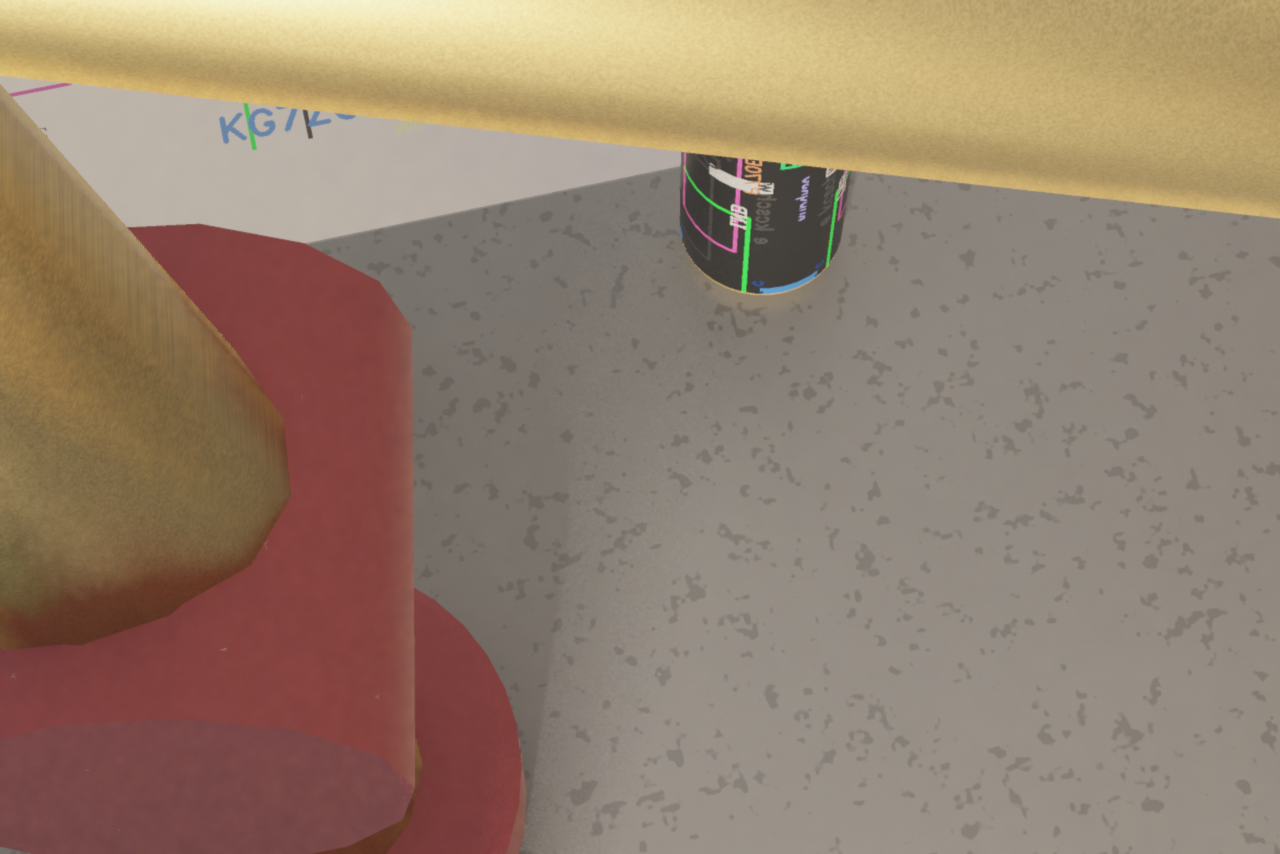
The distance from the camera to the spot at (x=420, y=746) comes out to 634 mm.
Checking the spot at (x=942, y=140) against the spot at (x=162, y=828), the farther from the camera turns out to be the spot at (x=162, y=828).
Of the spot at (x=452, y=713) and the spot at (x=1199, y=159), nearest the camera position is the spot at (x=1199, y=159).
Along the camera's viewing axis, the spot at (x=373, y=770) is 463 mm out.
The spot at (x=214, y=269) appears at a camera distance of 475 mm.
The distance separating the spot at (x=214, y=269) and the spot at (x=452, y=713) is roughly 202 mm.
